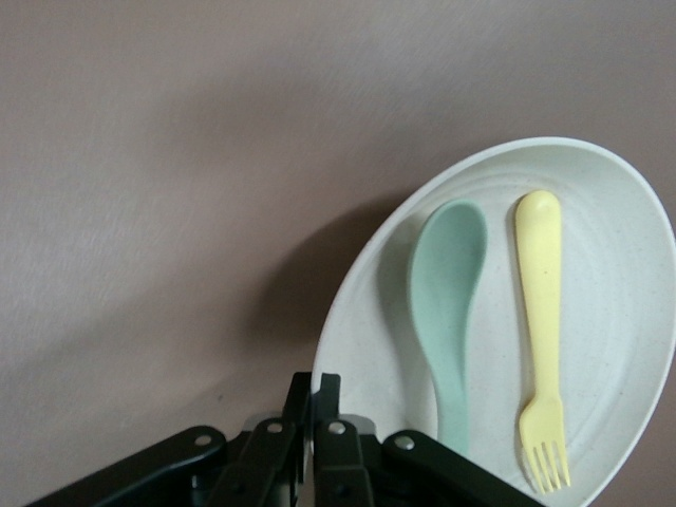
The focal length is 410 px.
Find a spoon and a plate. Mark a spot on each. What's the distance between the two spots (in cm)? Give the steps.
Spoon: pixel (449, 248), depth ≈ 18.6 cm
Plate: pixel (618, 280), depth ≈ 22.8 cm
Difference in the image plane ≈ 10.8 cm
Depth difference = 22.8 − 18.6 = 4.2 cm
Total distance = √(difference in the image plane² + depth difference²) = √(10.8² + 4.2²) = 11.6 cm
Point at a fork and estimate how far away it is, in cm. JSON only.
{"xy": [539, 210], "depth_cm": 20.4}
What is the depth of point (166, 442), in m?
0.110
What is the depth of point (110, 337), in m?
0.172
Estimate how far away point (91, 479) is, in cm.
9.5
